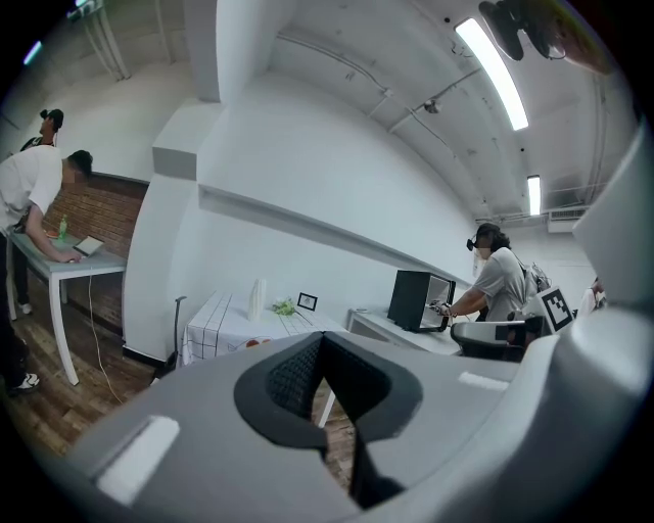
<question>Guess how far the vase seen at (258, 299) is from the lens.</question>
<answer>68.2 centimeters</answer>
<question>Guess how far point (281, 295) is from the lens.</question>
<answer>129.3 centimeters</answer>
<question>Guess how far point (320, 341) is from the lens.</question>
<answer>10.1 centimeters</answer>
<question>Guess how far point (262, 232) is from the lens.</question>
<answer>122.4 centimeters</answer>
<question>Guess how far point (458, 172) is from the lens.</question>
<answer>186.1 centimeters</answer>
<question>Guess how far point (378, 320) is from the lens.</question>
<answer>132.9 centimeters</answer>
